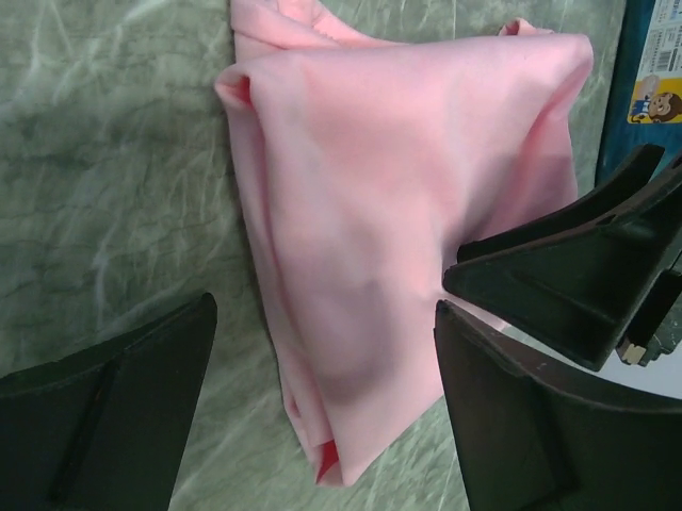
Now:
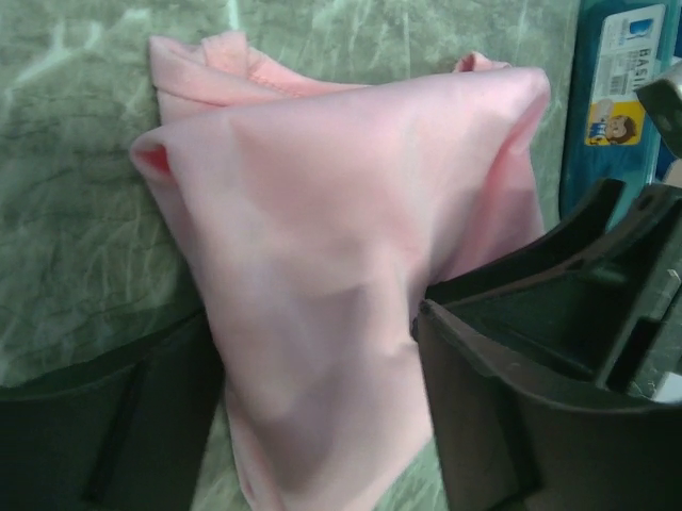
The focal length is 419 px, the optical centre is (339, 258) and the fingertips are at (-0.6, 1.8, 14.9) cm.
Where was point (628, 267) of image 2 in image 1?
[656, 223]
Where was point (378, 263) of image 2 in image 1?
[418, 213]
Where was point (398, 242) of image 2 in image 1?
[436, 194]
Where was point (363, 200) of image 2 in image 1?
[409, 148]
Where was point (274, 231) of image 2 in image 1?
[329, 167]
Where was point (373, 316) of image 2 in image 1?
[410, 263]
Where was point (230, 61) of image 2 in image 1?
[298, 10]
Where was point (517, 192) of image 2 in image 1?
[554, 158]
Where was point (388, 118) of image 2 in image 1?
[435, 74]
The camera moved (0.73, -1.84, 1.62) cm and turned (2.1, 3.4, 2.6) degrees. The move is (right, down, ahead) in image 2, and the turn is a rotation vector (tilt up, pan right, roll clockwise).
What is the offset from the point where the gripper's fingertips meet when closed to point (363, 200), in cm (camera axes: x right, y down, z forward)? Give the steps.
Same point in image 1: (409, 148)
Lens distortion: small
Corrected for the turn = (409, 148) rotated by (-2.1, -3.4, -2.6) degrees = (379, 163)
Shift in y = 163 - 200 = -37 px
Pixels from centre = 163 - 258 = -95 px
Depth = (focal length * move down - pixels from centre * move ahead) / shift = (419 * (-1.84) - (-95) * 1.62) / (-37) = (-770.96 - (-153.9)) / (-37) = -617.06 / (-37) = 16.7 cm
Right of the camera = (x - centre x) * depth / focal length = (363 - 339) * 16.7 / 419 = 1.0 cm
Down from the camera = (y - centre y) * depth / focal length = (200 - 258) * 16.7 / 419 = -2.3 cm
From the fingertips = (right, down, depth) - fingertips = (1.0, -2.3, 16.7) - (-0.6, 1.8, 14.9) = (1.6, -4.1, 1.8) cm
Would the fingertips close on that exact spot? no
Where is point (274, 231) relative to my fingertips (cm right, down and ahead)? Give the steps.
Same point in image 1: (329, 167)
Lens distortion: small
Corrected for the turn = (329, 167) rotated by (-2.1, -3.4, -2.6) degrees = (300, 184)
Shift in y = 184 - 231 = -47 px
Pixels from centre = 184 - 258 = -74 px
Depth = (focal length * move down - pixels from centre * move ahead) / shift = (419 * (-1.84) - (-74) * 1.62) / (-47) = (-770.96 - (-119.88)) / (-47) = -651.08 / (-47) = 13.9 cm
Right of the camera = (x - centre x) * depth / focal length = (274 - 339) * 13.9 / 419 = -2.2 cm
Down from the camera = (y - centre y) * depth / focal length = (231 - 258) * 13.9 / 419 = -0.9 cm
From the fingertips = (right, down, depth) - fingertips = (-2.2, -0.9, 13.9) - (-0.6, 1.8, 14.9) = (-1.6, -2.7, -1.0) cm
Would the fingertips close on that exact spot? no
